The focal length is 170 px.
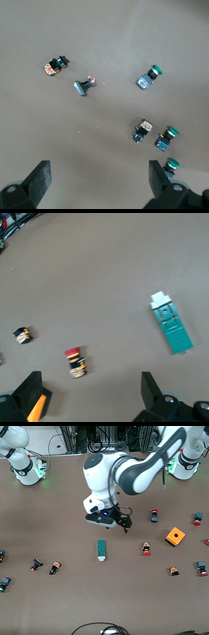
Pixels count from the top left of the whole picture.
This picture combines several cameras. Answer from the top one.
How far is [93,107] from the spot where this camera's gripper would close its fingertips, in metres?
0.399

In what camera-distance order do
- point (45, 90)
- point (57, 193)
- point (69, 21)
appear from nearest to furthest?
point (69, 21), point (45, 90), point (57, 193)

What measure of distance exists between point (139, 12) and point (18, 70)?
16.88 inches

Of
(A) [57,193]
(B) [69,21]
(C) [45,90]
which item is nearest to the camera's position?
(B) [69,21]

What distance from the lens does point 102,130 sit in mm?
568

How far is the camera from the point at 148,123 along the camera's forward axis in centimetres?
52.6

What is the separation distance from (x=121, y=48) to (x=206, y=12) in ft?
0.895

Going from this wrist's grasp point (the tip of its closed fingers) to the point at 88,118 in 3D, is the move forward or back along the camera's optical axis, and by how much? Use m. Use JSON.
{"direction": "forward", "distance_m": 0.402}

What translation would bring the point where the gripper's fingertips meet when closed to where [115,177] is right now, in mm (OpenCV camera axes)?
(45, 194, 423)

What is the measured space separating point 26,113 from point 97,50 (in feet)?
1.055

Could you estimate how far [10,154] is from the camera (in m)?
0.611

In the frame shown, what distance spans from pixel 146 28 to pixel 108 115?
11.68 inches

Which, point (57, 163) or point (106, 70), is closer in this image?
point (106, 70)

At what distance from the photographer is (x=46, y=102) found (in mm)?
571

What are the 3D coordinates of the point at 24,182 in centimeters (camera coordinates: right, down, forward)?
(-5.6, 5.4, 11.8)

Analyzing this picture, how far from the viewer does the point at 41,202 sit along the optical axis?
627mm

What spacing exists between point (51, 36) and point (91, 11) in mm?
149

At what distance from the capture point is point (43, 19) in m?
0.533

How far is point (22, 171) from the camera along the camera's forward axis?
0.616 m

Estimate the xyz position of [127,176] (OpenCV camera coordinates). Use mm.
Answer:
(79, 250, 583)

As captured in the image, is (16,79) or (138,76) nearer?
(138,76)

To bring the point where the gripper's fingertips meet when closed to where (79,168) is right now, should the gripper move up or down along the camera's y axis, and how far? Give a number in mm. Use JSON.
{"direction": "down", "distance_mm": 165}

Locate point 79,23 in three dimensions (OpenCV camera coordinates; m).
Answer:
(-0.076, -0.253, 0.525)

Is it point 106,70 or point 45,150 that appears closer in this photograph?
point 106,70

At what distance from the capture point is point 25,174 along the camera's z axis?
0.617 metres

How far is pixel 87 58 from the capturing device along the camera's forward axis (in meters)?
0.538

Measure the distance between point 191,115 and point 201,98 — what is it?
0.063m
